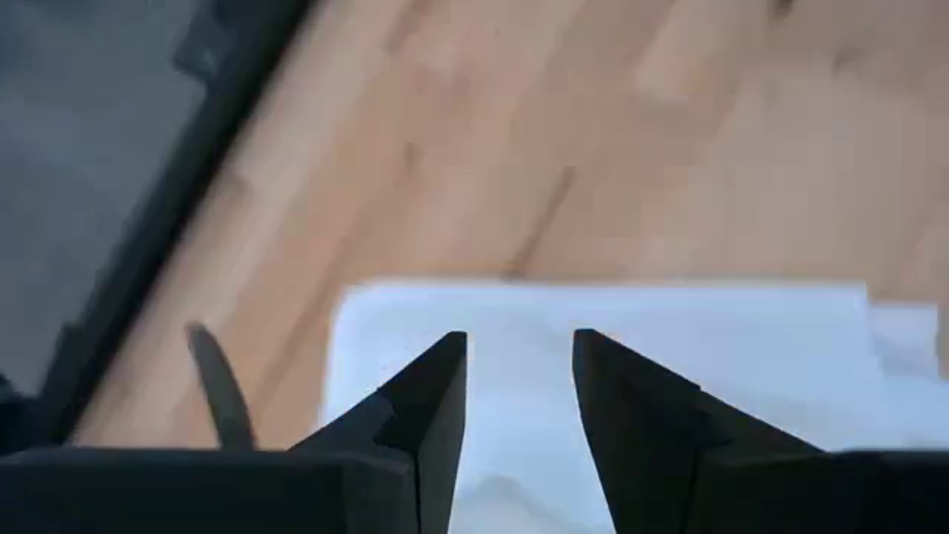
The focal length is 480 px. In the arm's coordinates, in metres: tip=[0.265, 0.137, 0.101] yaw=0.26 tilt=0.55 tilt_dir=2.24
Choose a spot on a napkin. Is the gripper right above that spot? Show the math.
Napkin: pixel (593, 318)
Going straight down, the gripper lands at: (561, 351)
Error right in the image ~ 0.015 m
Error up in the image ~ 0.015 m
Image right, in the arm's axes = (cos(yaw), sin(yaw)) = (cos(0.26), sin(0.26)) = (0.966, 0.257)
Image up, in the arm's axes = (-sin(yaw), cos(yaw)) = (-0.257, 0.966)
Move = error right * image right + error up * image up = 0.015 * (0.966, 0.257) + 0.015 * (-0.257, 0.966) = (0.011, 0.018) m
Goal = tip + move = (0.265, 0.137) + (0.011, 0.018) = (0.276, 0.155) m
Distance to move = sqrt(0.011**2 + 0.018**2) = 0.021 m
Lined up (within 0.02 m)? 0.021 >= 0.02, so no
